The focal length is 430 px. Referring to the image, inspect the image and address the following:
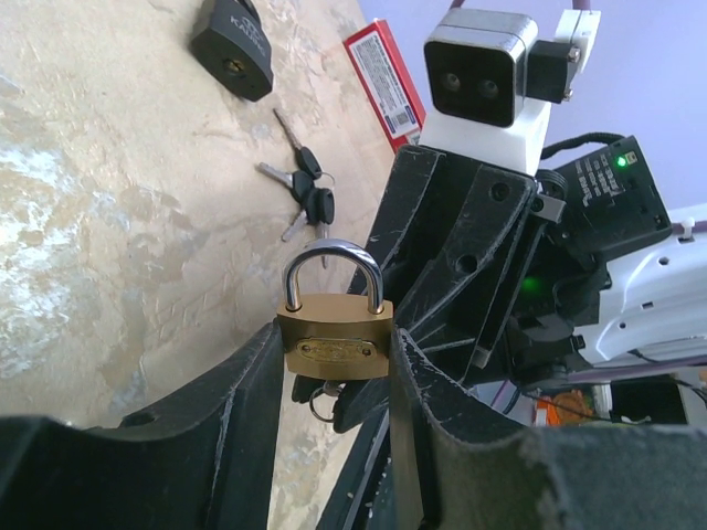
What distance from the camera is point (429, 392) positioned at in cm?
9.0

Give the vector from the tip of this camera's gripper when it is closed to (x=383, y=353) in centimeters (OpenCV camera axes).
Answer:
(1.6, 0.3, -0.8)

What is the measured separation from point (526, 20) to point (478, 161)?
5.7cm

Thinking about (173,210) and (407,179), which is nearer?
(407,179)

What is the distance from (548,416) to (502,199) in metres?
0.76

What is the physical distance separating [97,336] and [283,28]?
32.5cm

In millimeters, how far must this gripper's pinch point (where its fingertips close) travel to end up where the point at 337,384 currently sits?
21

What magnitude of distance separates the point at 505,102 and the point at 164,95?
0.19 m

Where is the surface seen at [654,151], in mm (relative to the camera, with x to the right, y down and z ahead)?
(411, -163, 595)

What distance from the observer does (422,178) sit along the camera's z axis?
0.634 feet

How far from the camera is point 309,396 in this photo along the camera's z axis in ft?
0.55

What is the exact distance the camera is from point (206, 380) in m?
0.10

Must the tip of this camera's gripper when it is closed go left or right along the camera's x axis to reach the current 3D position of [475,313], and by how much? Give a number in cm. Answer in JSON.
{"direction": "right", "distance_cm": 6.0}

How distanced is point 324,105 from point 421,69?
0.996ft

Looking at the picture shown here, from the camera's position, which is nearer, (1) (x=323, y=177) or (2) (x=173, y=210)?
(2) (x=173, y=210)

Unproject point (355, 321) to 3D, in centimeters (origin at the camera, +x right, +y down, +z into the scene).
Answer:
(-0.2, 1.6, 13.2)

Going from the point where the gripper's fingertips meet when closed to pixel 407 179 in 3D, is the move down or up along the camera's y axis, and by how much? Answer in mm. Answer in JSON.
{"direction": "up", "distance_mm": 65}

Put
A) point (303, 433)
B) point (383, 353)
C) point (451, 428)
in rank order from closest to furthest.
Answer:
point (451, 428), point (383, 353), point (303, 433)

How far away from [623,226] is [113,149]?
267 millimetres

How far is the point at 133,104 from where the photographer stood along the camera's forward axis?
223 millimetres

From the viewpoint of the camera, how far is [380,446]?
1.136 feet

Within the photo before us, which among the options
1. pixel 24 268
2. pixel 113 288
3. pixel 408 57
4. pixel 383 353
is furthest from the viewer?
pixel 408 57

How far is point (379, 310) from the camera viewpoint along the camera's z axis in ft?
0.44

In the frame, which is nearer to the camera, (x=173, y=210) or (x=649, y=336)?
(x=173, y=210)

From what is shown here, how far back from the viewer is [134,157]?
215 millimetres

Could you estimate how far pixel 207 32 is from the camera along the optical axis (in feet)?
0.84

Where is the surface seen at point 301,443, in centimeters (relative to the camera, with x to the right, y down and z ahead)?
(-3.7, 10.9, 26.7)
